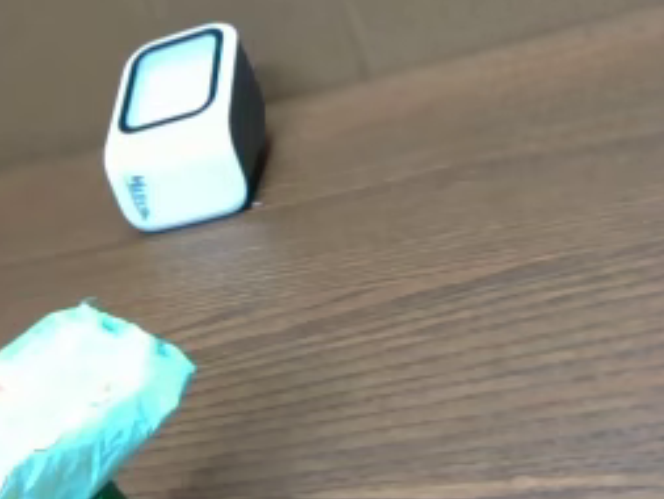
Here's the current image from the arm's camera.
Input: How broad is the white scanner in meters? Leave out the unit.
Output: 0.11
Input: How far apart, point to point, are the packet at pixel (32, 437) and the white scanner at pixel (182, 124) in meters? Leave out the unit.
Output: 0.31
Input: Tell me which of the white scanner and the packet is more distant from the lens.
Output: white scanner
